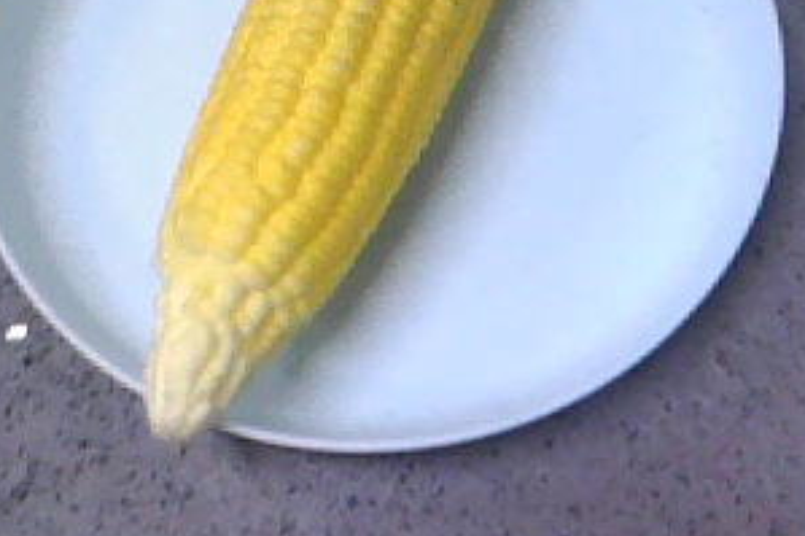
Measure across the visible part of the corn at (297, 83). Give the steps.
Real span ≈ 4.6 cm
Edge pixels: (228, 52), (426, 142)
Span in pixels = √((426 - 228)² + (142 - 52)²) = 217 px
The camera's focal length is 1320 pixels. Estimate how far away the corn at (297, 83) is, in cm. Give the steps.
Distance = focal length × real span / span in pixels = 1320 × 4.6 / 217 = 28.0 cm
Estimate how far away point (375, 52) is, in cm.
27.7
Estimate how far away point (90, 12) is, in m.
0.324
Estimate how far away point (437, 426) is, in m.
0.284
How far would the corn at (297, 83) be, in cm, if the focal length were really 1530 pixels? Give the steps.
Distance = focal length × real span / span in pixels = 1530 × 4.6 / 217 = 32.4 cm
